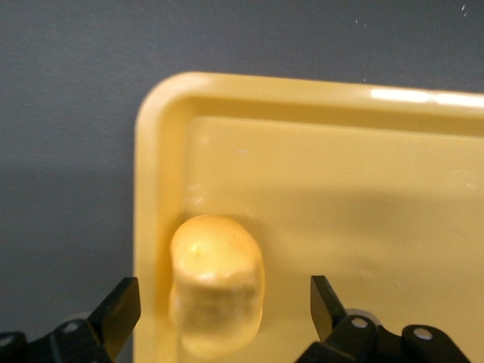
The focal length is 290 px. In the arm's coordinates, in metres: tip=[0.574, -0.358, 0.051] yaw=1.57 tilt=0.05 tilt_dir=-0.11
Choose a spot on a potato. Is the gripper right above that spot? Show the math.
Potato: at (215, 283)
Going straight down, the gripper lands at: (226, 291)
Offset right in the image ≈ -0.006 m
Offset up in the image ≈ 0.005 m
Image right, in the arm's axes = (cos(yaw), sin(yaw)) = (cos(1.57), sin(1.57)) = (0.001, 1.000)
Image up, in the arm's axes = (-sin(yaw), cos(yaw)) = (-1.000, 0.001)
Move = offset right × image right + offset up × image up = -0.006 × (0.001, 1.000) + 0.005 × (-1.000, 0.001) = (-0.005, -0.006) m
New position = tip + move = (0.574, -0.358) + (-0.005, -0.006) = (0.569, -0.364) m
Distance to move = √((-0.005)² + (-0.006)²) = 0.008 m
Lined up (within 0.02 m)? 0.008 < 0.02, so yes
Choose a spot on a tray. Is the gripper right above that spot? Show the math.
Tray: at (339, 212)
Going straight down, the gripper lands at: (226, 291)
Offset right in the image ≈ 0.081 m
Offset up in the image ≈ 0.033 m
Image right, in the arm's axes = (cos(yaw), sin(yaw)) = (cos(1.57), sin(1.57)) = (0.001, 1.000)
Image up, in the arm's axes = (-sin(yaw), cos(yaw)) = (-1.000, 0.001)
Move = offset right × image right + offset up × image up = 0.081 × (0.001, 1.000) + 0.033 × (-1.000, 0.001) = (-0.033, 0.081) m
New position = tip + move = (0.574, -0.358) + (-0.033, 0.081) = (0.541, -0.277) m
Distance to move = √((-0.033)² + 0.081²) = 0.087 m
Lined up (within 0.02 m)? 0.087 ≥ 0.02, so no
